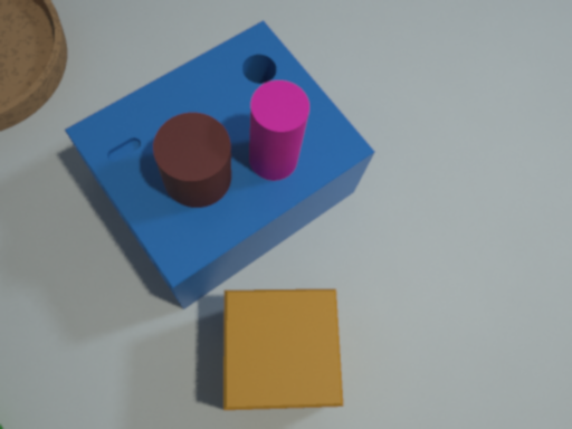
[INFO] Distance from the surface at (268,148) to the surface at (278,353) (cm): 8.6 centimetres
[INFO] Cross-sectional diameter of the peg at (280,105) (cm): 2.3 centimetres
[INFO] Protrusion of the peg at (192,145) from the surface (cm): 3.0 centimetres
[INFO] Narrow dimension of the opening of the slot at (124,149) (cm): 0.7 centimetres
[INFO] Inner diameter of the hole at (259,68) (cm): 1.7 centimetres
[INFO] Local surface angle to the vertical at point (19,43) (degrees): 90 degrees
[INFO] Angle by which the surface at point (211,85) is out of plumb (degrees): 90 degrees
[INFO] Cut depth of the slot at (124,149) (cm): 0.3 centimetres
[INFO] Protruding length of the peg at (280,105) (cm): 4.7 centimetres
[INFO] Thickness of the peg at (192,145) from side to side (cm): 3.1 centimetres
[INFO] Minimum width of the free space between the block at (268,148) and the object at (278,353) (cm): 1.3 centimetres
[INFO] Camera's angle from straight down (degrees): 20 degrees
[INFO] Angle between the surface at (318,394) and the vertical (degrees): 90 degrees
